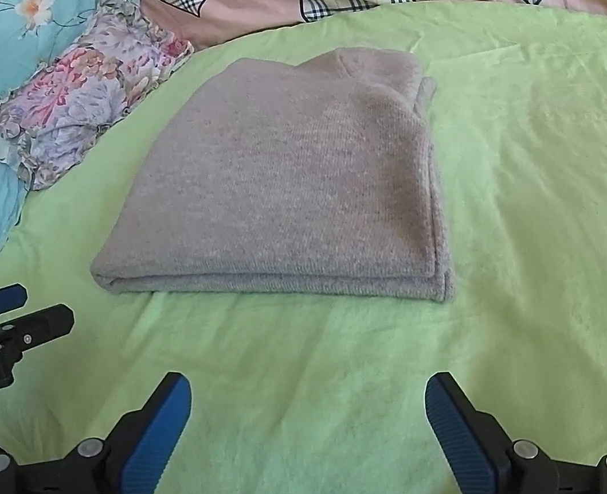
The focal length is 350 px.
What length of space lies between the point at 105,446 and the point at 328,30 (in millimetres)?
582

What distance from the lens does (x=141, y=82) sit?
0.607 meters

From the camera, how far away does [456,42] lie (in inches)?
14.21

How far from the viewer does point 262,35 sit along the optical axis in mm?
547

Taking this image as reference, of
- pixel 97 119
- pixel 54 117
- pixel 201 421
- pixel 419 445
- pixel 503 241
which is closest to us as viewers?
pixel 419 445

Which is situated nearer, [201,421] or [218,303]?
[201,421]

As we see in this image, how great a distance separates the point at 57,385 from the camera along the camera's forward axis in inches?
7.51

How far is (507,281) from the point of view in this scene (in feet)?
0.523

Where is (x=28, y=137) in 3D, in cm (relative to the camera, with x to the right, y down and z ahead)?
(-49.1, -21.1, 46.7)

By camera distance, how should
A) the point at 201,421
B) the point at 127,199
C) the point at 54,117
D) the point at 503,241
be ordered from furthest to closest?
the point at 54,117, the point at 127,199, the point at 503,241, the point at 201,421

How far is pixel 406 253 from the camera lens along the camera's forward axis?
15.4 centimetres

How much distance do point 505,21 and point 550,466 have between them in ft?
1.758

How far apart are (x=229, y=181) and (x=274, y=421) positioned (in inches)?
5.75

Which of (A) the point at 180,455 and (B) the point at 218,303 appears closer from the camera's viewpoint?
(A) the point at 180,455

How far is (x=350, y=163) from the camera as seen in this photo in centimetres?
19.7

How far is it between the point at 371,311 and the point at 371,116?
11.9 cm

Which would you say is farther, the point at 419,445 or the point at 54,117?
the point at 54,117

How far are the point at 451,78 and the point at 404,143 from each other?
213 mm

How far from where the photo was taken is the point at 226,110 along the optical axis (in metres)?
0.262

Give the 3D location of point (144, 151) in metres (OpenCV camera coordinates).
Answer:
(-0.207, -0.128, 0.416)

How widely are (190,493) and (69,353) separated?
0.504 feet

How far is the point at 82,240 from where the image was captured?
31.8 cm

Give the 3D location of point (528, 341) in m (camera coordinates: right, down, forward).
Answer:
(0.103, 0.041, 0.132)
